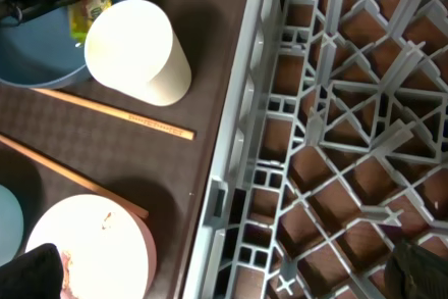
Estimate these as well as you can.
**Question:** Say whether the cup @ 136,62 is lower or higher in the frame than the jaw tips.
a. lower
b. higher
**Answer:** b

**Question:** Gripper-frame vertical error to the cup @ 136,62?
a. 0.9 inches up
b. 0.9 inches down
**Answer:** a

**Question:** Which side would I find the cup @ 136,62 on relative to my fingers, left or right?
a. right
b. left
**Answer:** b

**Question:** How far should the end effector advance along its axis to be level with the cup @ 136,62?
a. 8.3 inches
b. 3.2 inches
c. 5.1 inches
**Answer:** a

